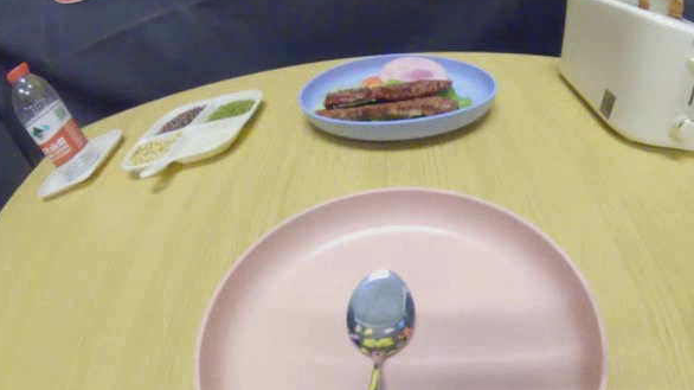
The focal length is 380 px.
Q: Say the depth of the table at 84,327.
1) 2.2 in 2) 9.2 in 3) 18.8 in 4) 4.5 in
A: 2) 9.2 in
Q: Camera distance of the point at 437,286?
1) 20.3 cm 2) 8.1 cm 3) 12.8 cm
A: 1) 20.3 cm
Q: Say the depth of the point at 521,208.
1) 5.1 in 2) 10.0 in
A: 2) 10.0 in
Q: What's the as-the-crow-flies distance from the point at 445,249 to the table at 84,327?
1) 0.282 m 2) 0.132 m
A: 1) 0.282 m
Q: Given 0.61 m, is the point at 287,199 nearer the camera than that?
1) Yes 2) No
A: 1) Yes
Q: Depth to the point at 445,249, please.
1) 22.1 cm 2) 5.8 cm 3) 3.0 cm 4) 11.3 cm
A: 1) 22.1 cm
